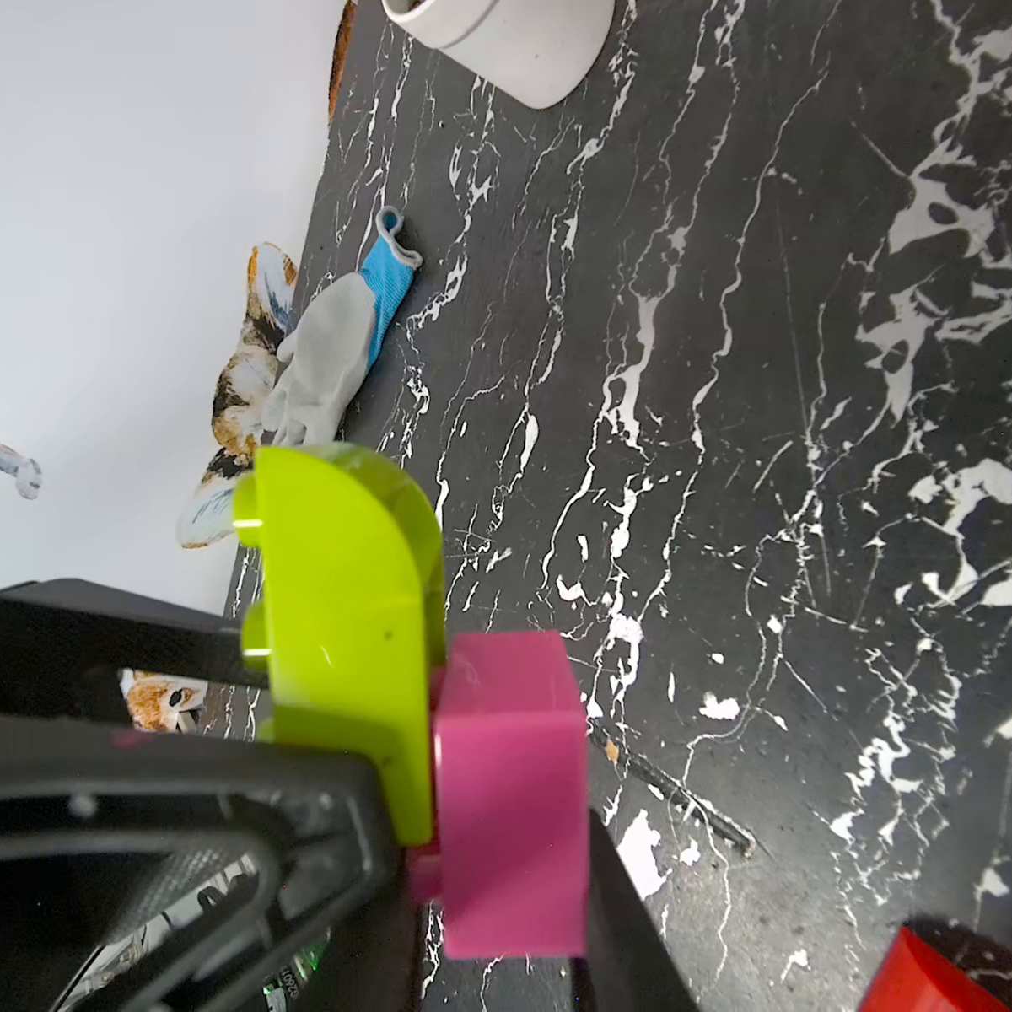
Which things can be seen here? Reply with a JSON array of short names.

["gripper", "lime green toy brick", "pink toy brick", "grey and blue glove", "white container", "red object", "dark thin stick-like item", "cat pictures", "marble-patterned surface"]

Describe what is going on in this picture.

A dark gripper is holding toy building bricks above a black surface with white marble-like veins. A work glove, a white container and part of a red object are also on the surface. Cat pictures decorate the pale area along one side.

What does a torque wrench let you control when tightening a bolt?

How much turning force is applied

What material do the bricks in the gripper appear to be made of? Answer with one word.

Plastic

the magenta brick located at (508, 789) how wide
(in meters)

0.020 m

